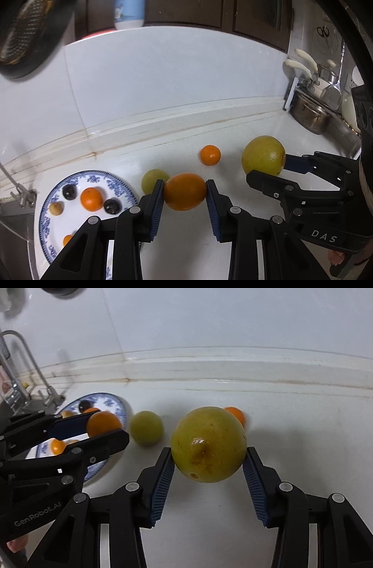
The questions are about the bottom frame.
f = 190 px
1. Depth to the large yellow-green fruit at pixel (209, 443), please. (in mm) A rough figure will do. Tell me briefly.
Approximately 92 millimetres.
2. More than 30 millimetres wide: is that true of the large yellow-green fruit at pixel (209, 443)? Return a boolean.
True
